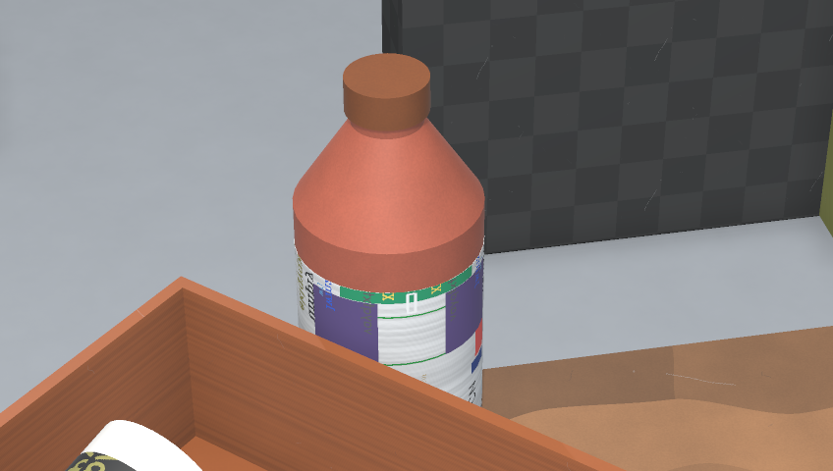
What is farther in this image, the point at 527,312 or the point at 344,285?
the point at 527,312

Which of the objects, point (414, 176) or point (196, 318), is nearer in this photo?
point (414, 176)

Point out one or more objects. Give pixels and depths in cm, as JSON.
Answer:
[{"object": "bottle", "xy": [394, 234], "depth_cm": 71.8}]

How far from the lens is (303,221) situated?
73.3cm

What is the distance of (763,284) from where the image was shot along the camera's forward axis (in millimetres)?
2251

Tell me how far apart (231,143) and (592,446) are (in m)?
1.71

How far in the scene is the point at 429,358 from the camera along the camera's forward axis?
29.49 inches

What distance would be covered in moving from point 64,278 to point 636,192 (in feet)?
2.06

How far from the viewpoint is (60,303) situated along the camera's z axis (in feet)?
7.32

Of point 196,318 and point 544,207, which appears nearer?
point 196,318

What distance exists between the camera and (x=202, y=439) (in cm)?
81.2

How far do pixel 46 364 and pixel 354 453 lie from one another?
1.43 meters

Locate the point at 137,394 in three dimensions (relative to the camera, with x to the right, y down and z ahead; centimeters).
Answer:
(-10.3, 5.9, 77.1)

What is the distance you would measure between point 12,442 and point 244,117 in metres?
1.83

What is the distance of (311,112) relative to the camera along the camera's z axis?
8.330 ft

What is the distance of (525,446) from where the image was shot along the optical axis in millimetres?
705

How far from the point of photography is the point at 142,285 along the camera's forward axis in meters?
2.26

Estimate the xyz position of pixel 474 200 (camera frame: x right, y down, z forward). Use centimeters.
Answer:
(2.1, -1.2, 73.7)
